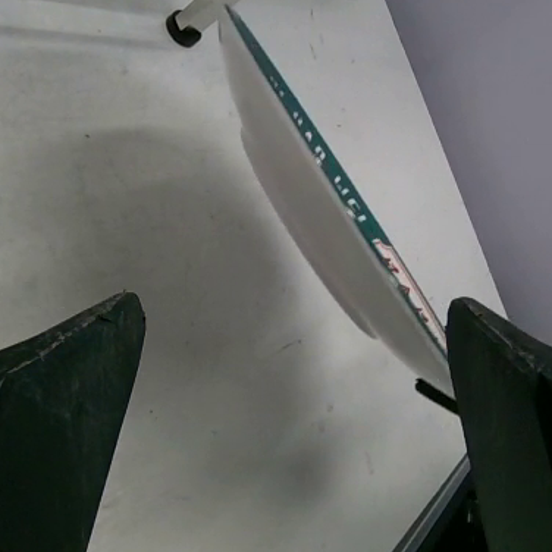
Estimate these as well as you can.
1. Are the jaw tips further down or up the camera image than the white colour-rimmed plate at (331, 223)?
down
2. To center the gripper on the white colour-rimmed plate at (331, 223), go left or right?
right
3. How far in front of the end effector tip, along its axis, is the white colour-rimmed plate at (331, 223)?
2.8 cm
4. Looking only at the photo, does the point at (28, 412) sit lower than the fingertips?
yes
